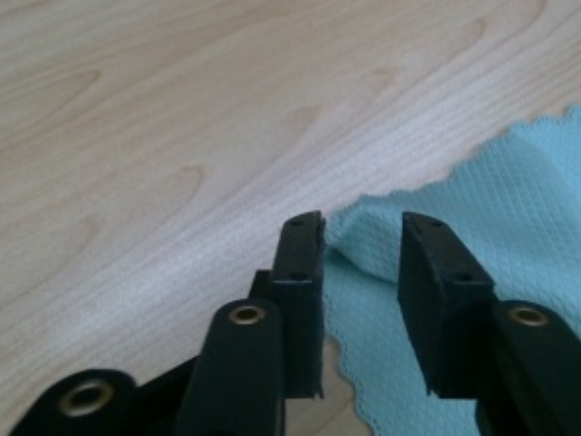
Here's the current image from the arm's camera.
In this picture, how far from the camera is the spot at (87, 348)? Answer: 145 millimeters
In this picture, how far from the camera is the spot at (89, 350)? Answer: 144 millimeters
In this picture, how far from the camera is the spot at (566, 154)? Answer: 153 millimeters
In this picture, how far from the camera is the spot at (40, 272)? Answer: 155 millimeters
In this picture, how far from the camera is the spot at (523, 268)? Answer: 104 millimeters
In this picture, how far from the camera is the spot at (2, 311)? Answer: 152 millimeters
